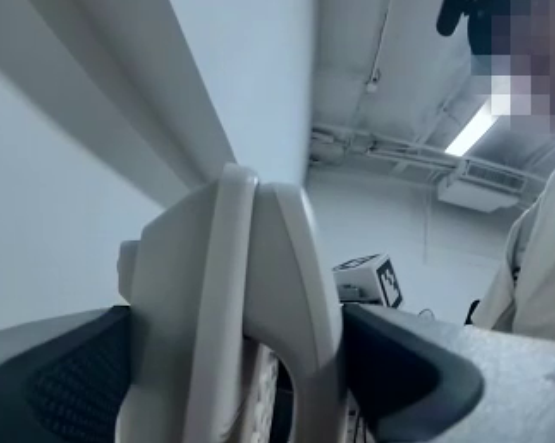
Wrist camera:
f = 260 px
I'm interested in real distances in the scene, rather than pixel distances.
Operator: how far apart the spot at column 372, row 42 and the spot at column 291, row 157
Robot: 3.9 ft
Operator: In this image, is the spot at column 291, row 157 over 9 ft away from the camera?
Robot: no
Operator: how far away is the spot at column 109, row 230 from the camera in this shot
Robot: 1.5 ft
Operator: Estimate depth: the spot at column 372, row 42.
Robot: 5.6 ft
